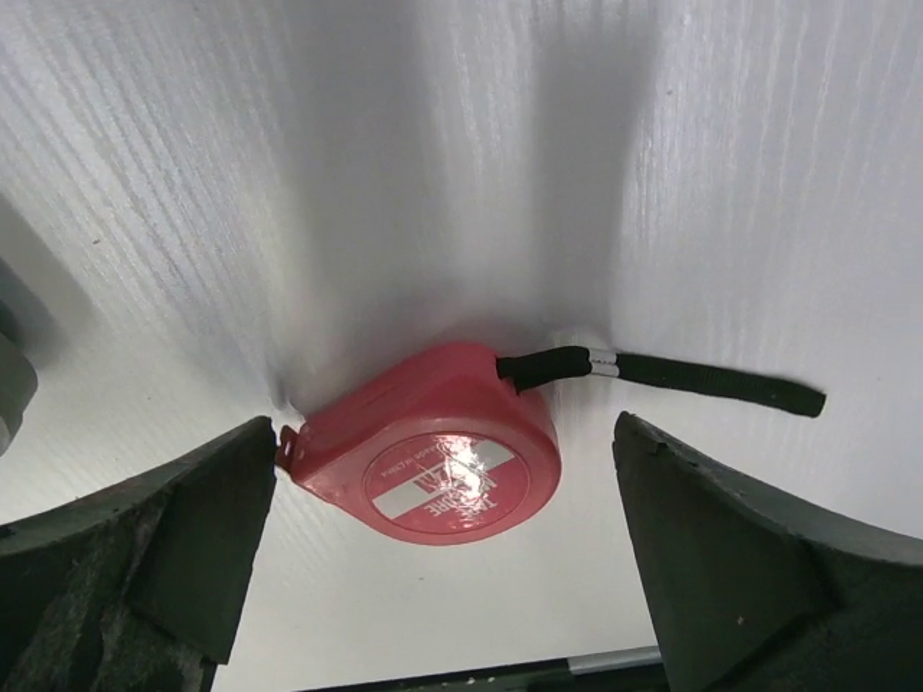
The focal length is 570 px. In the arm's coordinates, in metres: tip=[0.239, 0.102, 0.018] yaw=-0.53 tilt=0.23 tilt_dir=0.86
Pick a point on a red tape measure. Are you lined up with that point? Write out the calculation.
Red tape measure: at (433, 462)
Going straight down, the gripper lands at: (447, 427)
Gap right in the image ≈ -0.003 m
Gap up in the image ≈ 0.004 m
Image right, in the arm's axes = (cos(yaw), sin(yaw)) = (cos(-0.53), sin(-0.53)) = (0.863, -0.506)
Image up, in the arm's axes = (-sin(yaw), cos(yaw)) = (0.506, 0.863)
Move = gap right × image right + gap up × image up = -0.003 × (0.863, -0.506) + 0.004 × (0.506, 0.863) = (-0.001, 0.005) m
Goal = tip + move = (0.239, 0.102) + (-0.001, 0.005) = (0.238, 0.107) m
Distance to move = √((-0.001)² + 0.005²) = 0.005 m
Lined up (within 0.02 m)? 0.005 < 0.02, so yes
